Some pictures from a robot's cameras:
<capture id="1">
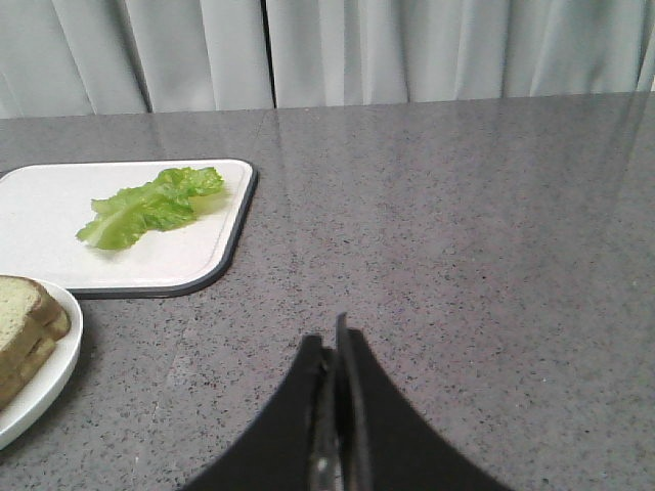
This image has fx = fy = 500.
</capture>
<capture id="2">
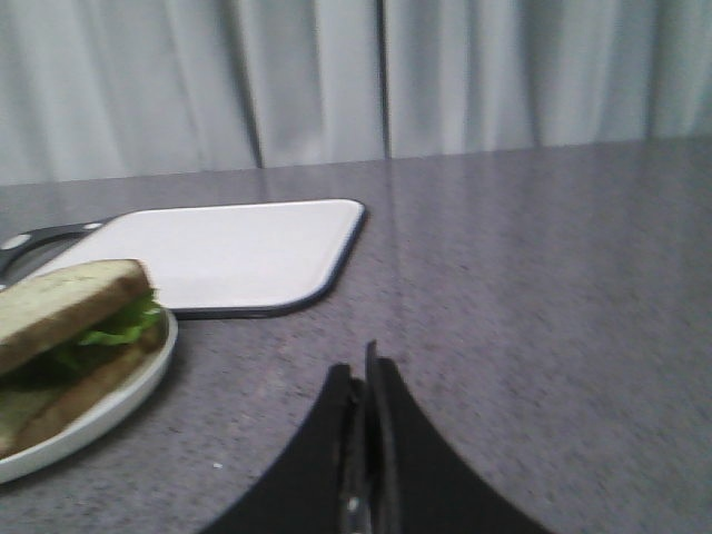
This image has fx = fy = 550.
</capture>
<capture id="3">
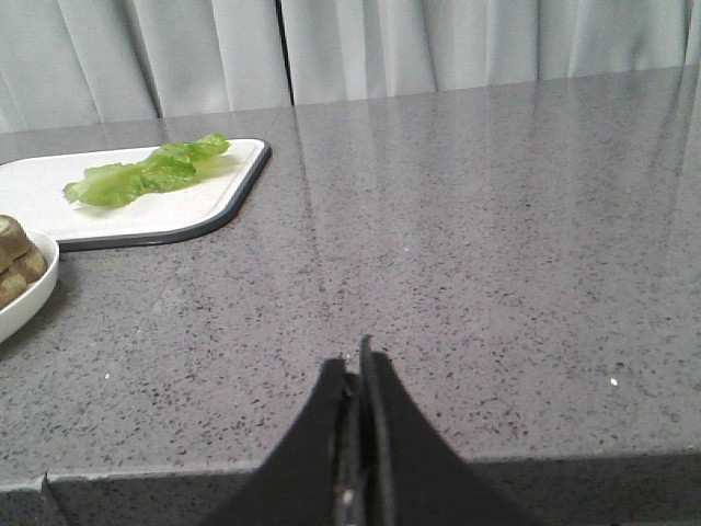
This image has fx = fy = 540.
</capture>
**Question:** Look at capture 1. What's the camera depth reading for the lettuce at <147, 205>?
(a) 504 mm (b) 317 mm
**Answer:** (a)

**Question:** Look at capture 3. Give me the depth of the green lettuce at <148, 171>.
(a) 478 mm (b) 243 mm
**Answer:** (a)

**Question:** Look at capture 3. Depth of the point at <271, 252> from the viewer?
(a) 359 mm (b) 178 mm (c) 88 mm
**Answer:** (a)

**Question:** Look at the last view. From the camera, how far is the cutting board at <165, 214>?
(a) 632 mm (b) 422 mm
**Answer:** (b)

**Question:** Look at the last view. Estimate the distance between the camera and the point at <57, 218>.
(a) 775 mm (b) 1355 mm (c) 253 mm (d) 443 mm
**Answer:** (d)

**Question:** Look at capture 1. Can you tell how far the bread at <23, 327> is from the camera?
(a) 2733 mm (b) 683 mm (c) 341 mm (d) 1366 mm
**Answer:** (c)

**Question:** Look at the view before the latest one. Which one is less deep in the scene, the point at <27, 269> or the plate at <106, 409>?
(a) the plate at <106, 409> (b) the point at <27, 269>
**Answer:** (a)

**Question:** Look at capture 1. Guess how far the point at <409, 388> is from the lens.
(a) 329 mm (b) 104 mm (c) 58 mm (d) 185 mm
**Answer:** (a)

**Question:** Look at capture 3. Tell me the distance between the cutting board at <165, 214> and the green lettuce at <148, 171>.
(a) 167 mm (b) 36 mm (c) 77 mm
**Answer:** (c)

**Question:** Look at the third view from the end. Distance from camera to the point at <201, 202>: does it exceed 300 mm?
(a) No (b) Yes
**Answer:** (b)

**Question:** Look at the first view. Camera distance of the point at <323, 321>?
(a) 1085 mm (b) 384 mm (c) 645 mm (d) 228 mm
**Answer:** (b)

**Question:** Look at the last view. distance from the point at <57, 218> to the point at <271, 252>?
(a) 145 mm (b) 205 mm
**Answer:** (b)

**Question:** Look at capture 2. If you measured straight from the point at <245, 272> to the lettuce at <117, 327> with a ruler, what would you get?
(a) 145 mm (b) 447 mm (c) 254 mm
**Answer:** (a)

